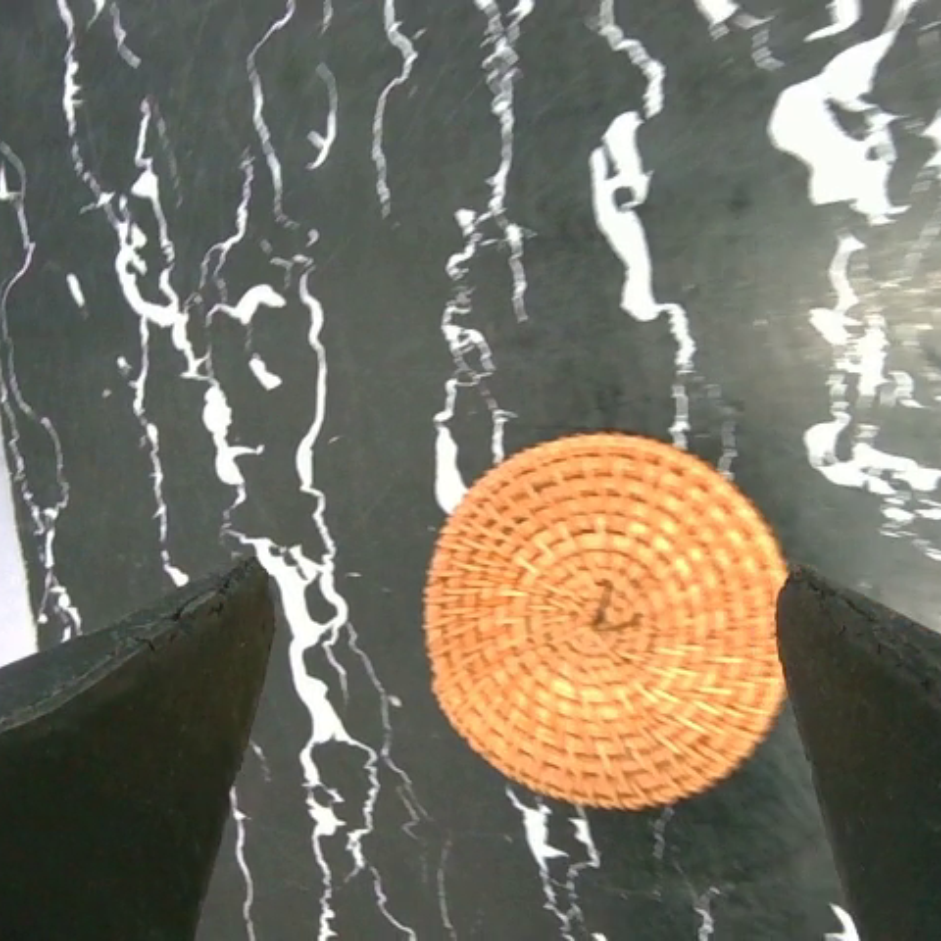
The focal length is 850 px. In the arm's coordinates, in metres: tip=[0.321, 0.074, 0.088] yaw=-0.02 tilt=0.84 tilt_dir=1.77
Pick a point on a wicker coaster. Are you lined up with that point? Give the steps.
Wicker coaster: at (604, 567)
Going straight down, the gripper lands at: (590, 530)
Offset right in the image: about 0.004 m
Offset up in the image: about -0.010 m
Image right, in the arm's axes = (cos(yaw), sin(yaw)) = (cos(-0.02), sin(-0.02)) = (1.000, -0.020)
Image up, in the arm's axes = (-sin(yaw), cos(yaw)) = (0.020, 1.000)
Move = offset right * image right + offset up * image up = 0.004 * (1.000, -0.020) + (-0.010) * (0.020, 1.000) = (0.004, -0.010) m
New position = tip + move = (0.321, 0.074) + (0.004, -0.010) = (0.325, 0.064) m
Length of the move = sqrt(0.004^2 + (-0.010)^2) = 0.011 m
Lined up (within 0.02 m)? 0.011 < 0.02, so yes
